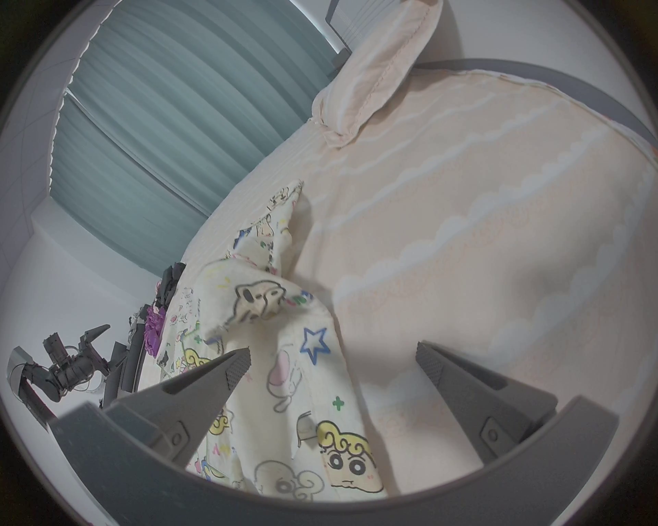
- the point at [206, 236] camera distance: 77.0 centimetres
- the point at [179, 195] camera distance: 128.7 centimetres
- the point at [230, 133] or the point at [397, 402] farther away: the point at [230, 133]
- front-most of the point at [367, 111], the point at [359, 422]: the point at [359, 422]
- the point at [376, 117] depth (from camera): 27.2 centimetres
- dist the point at [359, 422] to the point at [397, 402]: 2.2 centimetres
- the point at [179, 195] distance from the point at [376, 117]: 183.9 centimetres
